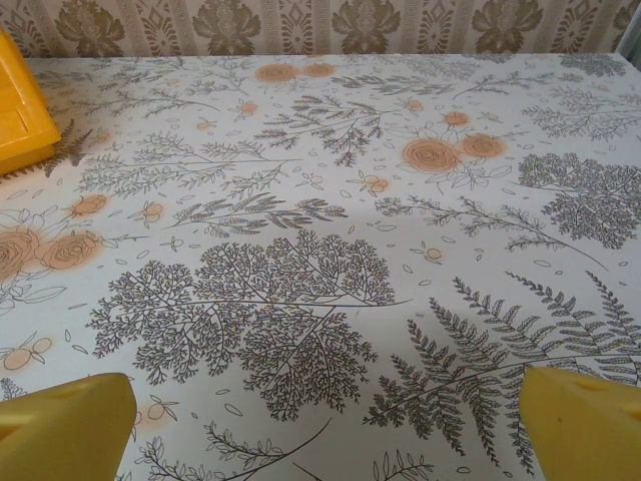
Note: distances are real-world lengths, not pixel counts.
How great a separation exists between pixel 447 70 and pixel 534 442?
357mm

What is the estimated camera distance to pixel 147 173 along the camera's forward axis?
275 millimetres

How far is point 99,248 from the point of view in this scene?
0.23 metres

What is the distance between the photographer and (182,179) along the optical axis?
0.884 feet

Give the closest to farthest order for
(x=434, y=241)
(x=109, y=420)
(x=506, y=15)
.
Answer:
(x=109, y=420) → (x=434, y=241) → (x=506, y=15)

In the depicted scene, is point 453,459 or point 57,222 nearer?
point 453,459

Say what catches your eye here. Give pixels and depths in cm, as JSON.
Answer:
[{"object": "orange-yellow bin", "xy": [19, 120], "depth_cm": 25.5}]

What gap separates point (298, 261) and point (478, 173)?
0.14m

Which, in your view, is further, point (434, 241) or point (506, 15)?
point (506, 15)

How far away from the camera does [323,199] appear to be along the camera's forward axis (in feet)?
0.83

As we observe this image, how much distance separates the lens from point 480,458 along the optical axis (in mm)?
152

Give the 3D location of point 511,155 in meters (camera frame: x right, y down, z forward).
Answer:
(0.136, -0.061, 0.280)

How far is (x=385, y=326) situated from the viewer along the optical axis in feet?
0.63

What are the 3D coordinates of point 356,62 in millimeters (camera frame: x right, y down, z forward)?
(32, -175, 385)

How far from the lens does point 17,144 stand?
252 mm

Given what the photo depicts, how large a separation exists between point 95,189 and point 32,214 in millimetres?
40

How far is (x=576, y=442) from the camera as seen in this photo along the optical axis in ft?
0.25

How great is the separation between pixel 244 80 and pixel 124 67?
0.431 feet
